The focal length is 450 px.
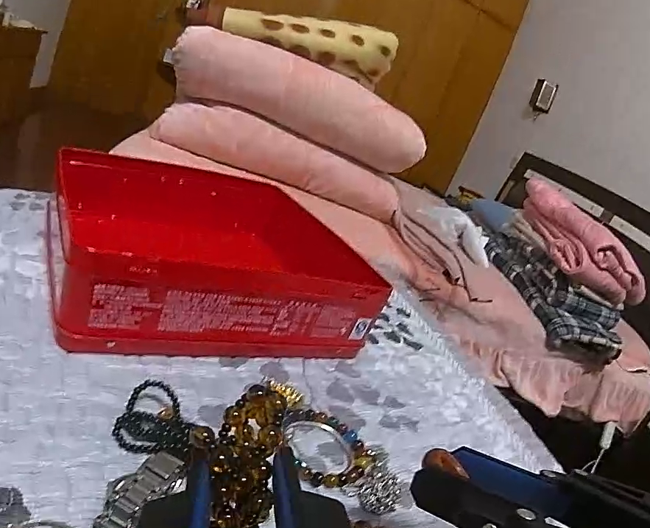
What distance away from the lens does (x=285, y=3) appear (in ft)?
9.822

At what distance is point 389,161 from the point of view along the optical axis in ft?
3.690

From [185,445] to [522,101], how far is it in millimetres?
3580

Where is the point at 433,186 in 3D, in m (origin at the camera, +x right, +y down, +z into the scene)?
(0.916, -0.662, 3.706)

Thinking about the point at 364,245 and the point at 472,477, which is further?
the point at 364,245

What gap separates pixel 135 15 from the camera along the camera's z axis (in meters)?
3.179

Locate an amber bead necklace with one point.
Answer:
(242,506)

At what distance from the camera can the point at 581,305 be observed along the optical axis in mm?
1122

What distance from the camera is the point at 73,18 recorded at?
3.078 metres

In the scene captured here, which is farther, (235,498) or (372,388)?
(372,388)

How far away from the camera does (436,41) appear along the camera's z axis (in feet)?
10.754

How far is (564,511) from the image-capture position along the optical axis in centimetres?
15.2

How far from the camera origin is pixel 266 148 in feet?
3.392

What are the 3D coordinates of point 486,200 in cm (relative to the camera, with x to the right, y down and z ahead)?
(88.3, -36.6, 235.5)

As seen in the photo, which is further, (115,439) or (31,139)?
(31,139)

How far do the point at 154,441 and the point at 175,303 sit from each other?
0.282 feet

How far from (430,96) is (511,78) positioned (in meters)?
0.727

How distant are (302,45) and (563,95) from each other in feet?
8.066
